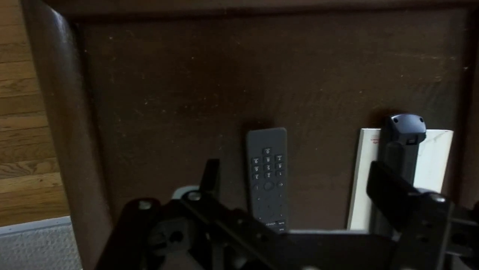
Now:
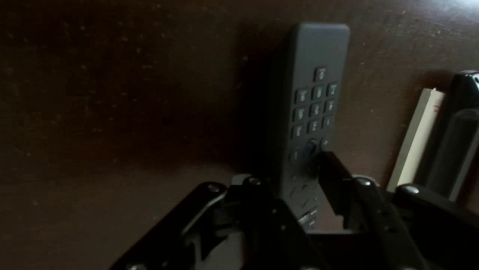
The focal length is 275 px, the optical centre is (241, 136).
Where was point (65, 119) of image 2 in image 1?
[149, 172]
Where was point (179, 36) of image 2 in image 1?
[188, 133]
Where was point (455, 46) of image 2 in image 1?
[383, 96]
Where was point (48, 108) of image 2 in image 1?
[143, 168]
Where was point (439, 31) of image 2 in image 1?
[361, 91]
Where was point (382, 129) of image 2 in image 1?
[331, 159]
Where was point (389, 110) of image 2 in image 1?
[333, 146]
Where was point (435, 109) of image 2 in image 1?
[374, 141]
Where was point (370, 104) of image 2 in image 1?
[314, 145]
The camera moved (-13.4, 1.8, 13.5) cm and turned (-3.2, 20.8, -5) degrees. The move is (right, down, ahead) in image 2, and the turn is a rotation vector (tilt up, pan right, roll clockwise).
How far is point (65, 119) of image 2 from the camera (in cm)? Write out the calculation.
In image 1: (149, 172)
Lens distortion: small
Corrected for the turn = (149, 172) rotated by (3.2, -20.8, 5) degrees = (14, 148)
Shift in x = 14 - 65 = -51 px
Pixels from centre = 14 - 241 = -227 px
Depth = (focal length · move right - pixels from centre · move ahead) / shift = (275 · (-13.4) - (-227) · 13.5) / (-51) = (-3685 - (-3064.5)) / (-51) = -620.5 / (-51) = 12.2 cm
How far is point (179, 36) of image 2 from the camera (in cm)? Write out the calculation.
In image 1: (188, 133)
Lens distortion: small
Corrected for the turn = (188, 133) rotated by (3.2, -20.8, 5) degrees = (72, 106)
Shift in x = 72 - 179 = -107 px
Pixels from centre = 72 - 241 = -169 px
Depth = (focal length · move right - pixels from centre · move ahead) / shift = (275 · (-13.4) - (-169) · 13.5) / (-107) = (-3685 - (-2281.5)) / (-107) = -1403.5 / (-107) = 13.1 cm
